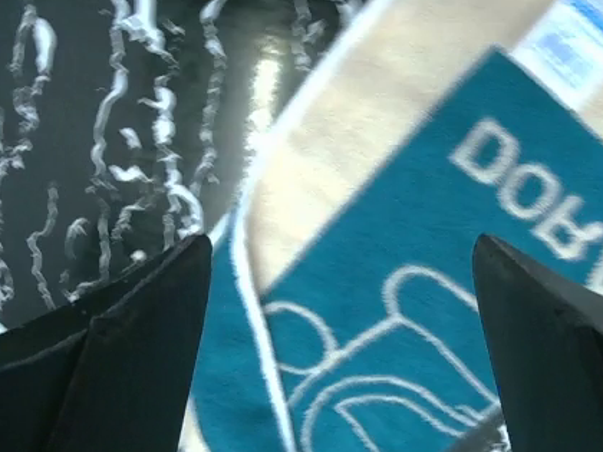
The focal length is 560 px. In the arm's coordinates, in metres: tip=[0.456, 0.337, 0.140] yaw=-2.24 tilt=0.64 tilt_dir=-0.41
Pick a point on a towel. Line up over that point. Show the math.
Towel: pixel (510, 95)
Going straight down, the gripper lands at: (389, 152)
Offset right in the image ≈ 0.052 m
Offset up in the image ≈ 0.027 m
Image right, in the arm's axes = (cos(yaw), sin(yaw)) = (cos(-2.24), sin(-2.24)) = (-0.620, -0.784)
Image up, in the arm's axes = (-sin(yaw), cos(yaw)) = (0.784, -0.620)
Move = offset right × image right + offset up × image up = 0.052 × (-0.620, -0.784) + 0.027 × (0.784, -0.620) = (-0.011, -0.058) m
Target = tip + move = (0.456, 0.337) + (-0.011, -0.058) = (0.445, 0.279) m
Length of the move = √((-0.011)² + (-0.058)²) = 0.059 m
Lined up before the move (within 0.02 m)? 0.059 ≥ 0.02, so no
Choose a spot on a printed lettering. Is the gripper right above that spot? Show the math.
Printed lettering: pixel (527, 174)
Going straight down, the gripper lands at: (389, 152)
Offset right in the image ≈ 0.062 m
Offset up in the image ≈ -0.008 m
Image right, in the arm's axes = (cos(yaw), sin(yaw)) = (cos(-2.24), sin(-2.24)) = (-0.620, -0.784)
Image up, in the arm's axes = (-sin(yaw), cos(yaw)) = (0.784, -0.620)
Move = offset right × image right + offset up × image up = 0.062 × (-0.620, -0.784) + (-0.008) × (0.784, -0.620) = (-0.045, -0.044) m
Target = tip + move = (0.456, 0.337) + (-0.045, -0.044) = (0.411, 0.293) m
Length of the move = √((-0.045)² + (-0.044)²) = 0.063 m
Lined up (within 0.02 m)? 0.063 ≥ 0.02, so no
